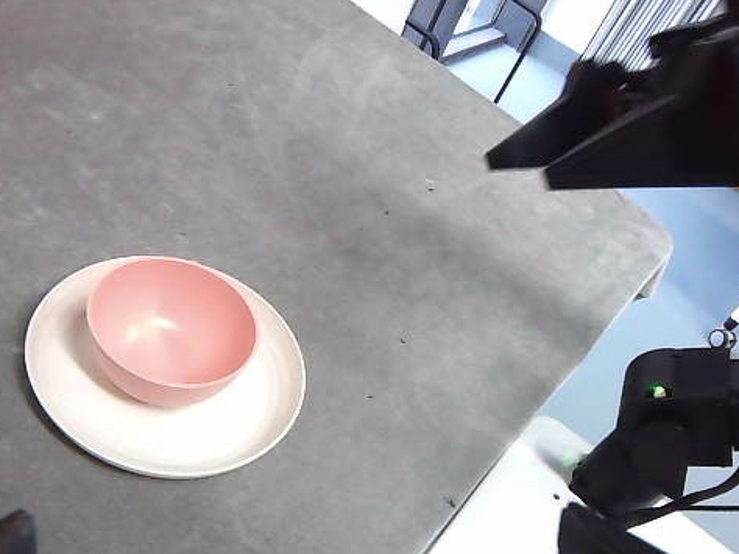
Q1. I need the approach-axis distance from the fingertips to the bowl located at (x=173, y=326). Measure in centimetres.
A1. 41.6 cm.

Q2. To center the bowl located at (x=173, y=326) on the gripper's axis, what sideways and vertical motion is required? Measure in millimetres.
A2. 99 mm to the left, 99 mm down.

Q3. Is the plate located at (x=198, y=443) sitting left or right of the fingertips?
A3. Left.

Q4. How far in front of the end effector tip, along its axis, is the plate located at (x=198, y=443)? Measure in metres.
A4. 0.341 m.

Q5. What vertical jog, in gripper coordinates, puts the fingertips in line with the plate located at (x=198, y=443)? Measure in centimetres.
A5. 16.1 cm down.

